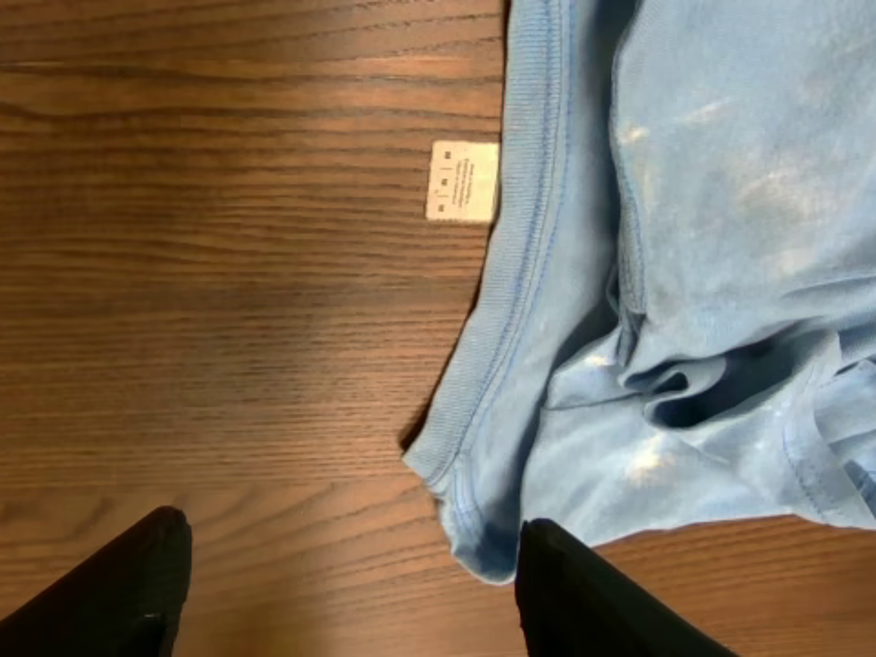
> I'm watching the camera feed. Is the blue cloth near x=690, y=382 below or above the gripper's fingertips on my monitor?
above
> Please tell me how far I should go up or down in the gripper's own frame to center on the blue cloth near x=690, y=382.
down: 0.051 meters
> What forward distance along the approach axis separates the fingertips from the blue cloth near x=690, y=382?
0.134 meters
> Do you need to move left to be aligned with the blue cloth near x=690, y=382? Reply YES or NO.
NO
